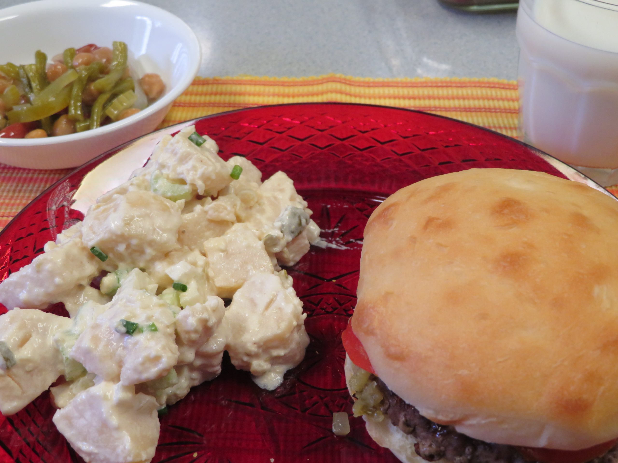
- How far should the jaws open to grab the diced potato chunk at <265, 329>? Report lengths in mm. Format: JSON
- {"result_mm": 24}
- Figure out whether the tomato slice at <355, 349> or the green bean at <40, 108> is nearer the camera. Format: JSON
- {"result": "tomato slice"}
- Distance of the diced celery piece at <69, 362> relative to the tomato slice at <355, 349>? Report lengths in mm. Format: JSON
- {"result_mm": 85}
